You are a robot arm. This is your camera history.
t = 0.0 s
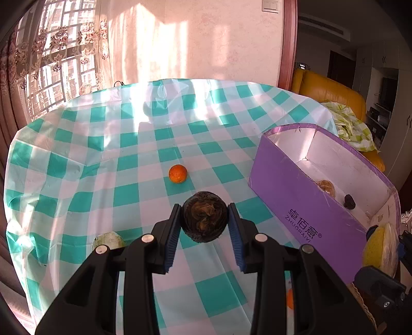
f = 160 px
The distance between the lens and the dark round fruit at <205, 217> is 103 millimetres.
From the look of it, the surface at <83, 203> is 259 millimetres from the camera.
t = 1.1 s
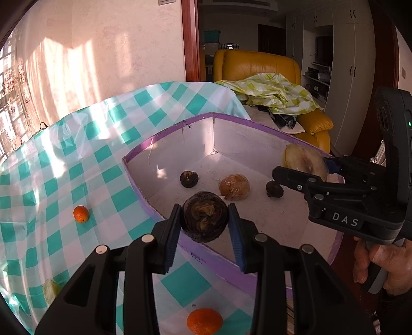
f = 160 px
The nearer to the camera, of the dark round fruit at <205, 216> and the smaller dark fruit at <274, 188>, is the dark round fruit.
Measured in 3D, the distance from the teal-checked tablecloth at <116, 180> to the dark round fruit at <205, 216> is 342 millimetres.
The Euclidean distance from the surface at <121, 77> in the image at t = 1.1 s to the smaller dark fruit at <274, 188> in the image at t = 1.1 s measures 928 millimetres.
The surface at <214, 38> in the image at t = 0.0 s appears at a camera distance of 684 millimetres.
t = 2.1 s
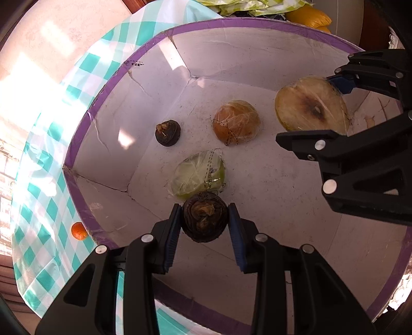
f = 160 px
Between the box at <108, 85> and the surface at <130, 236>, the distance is 180 millimetres.
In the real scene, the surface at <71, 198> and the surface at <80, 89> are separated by 406 millimetres, point to point.
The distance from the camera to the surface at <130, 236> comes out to 114 millimetres.
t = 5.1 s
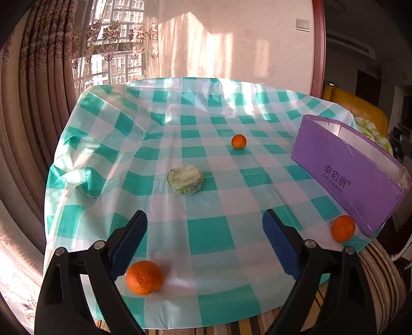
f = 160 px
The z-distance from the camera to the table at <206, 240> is 192 millimetres.
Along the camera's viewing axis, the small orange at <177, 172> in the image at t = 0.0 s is 304 millimetres out.
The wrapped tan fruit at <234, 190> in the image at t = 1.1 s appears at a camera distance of 294 millimetres.
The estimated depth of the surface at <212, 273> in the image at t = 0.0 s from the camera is 187 millimetres.
